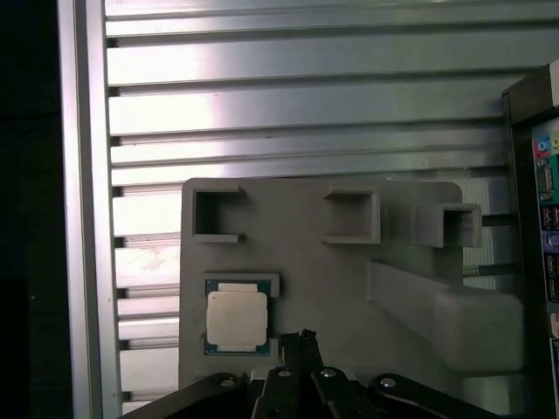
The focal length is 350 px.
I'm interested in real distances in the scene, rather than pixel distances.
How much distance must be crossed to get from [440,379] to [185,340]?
0.651 ft

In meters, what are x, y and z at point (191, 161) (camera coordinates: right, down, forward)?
(-0.068, -0.040, 0.273)

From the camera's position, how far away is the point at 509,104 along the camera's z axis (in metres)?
0.261

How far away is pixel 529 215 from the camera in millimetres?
258

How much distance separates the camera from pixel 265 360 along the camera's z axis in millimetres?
251

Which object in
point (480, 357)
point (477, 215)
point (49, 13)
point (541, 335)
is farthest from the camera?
point (49, 13)

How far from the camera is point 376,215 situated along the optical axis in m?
0.228

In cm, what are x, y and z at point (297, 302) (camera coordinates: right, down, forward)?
(1.5, 6.8, 26.4)

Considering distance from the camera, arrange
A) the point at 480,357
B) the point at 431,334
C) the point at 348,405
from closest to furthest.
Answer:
1. the point at 348,405
2. the point at 480,357
3. the point at 431,334

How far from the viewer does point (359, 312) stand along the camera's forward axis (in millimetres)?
265

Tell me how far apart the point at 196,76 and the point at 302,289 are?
187 millimetres

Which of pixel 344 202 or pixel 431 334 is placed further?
pixel 344 202

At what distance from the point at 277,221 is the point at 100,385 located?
0.187 m

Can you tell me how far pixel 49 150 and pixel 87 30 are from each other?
1.013 metres

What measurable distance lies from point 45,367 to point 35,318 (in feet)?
0.518

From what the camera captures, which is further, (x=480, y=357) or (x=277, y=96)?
(x=277, y=96)

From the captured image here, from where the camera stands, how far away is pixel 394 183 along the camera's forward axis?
27.1 centimetres

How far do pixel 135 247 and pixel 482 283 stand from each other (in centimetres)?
27.7

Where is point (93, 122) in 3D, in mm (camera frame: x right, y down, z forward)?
(-146, -72, 272)

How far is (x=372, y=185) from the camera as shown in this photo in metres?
0.271

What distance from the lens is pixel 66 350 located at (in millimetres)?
1085

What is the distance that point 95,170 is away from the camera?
271mm

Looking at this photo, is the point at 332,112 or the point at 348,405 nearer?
the point at 348,405
